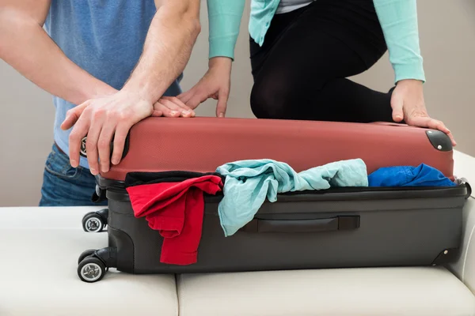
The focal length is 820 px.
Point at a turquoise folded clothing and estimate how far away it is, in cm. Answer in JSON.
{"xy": [275, 182], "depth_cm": 156.1}
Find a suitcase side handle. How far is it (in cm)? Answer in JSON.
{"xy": [304, 225], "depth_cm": 159.3}
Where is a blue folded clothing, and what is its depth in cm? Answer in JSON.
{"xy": [408, 177], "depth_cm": 163.9}
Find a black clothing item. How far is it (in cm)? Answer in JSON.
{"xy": [163, 177], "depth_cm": 155.4}
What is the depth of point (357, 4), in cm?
210.5
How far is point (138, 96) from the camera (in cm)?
168.8
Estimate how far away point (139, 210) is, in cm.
150.2
